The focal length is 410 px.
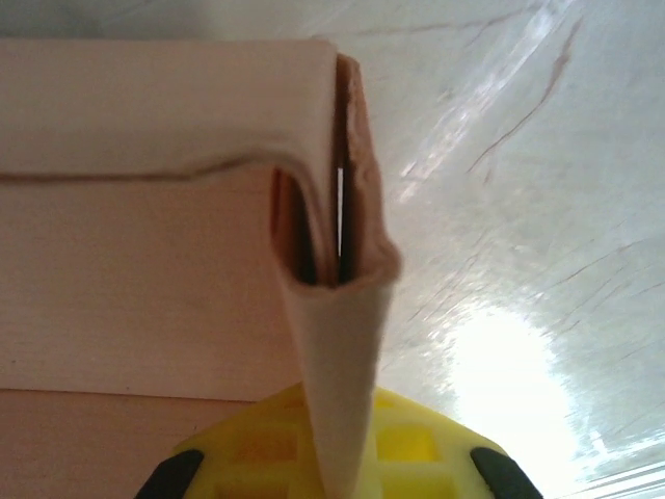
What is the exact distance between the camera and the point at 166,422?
117 mm

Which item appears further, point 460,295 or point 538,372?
point 538,372

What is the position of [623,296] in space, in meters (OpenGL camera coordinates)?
(0.086, -0.013, -0.117)

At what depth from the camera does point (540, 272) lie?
108 millimetres

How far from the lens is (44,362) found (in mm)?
111

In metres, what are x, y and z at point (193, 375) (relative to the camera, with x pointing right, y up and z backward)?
(-0.036, -0.034, -0.110)

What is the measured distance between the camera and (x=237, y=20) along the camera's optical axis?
62mm

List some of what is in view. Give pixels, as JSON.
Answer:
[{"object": "doubled cardboard wall", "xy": [364, 230]}]

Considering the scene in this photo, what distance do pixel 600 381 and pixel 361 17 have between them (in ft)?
0.54

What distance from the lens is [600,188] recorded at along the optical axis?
87 millimetres

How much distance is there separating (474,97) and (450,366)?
0.10 meters

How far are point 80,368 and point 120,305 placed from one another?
0.03 meters

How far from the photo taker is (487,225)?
94 millimetres

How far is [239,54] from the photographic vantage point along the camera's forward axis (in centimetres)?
6.0

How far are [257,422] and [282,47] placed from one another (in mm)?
63

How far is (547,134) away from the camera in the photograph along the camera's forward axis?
0.254 feet

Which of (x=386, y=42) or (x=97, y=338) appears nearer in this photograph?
(x=386, y=42)

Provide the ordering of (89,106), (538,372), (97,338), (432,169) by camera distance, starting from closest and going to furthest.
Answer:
(89,106), (432,169), (97,338), (538,372)
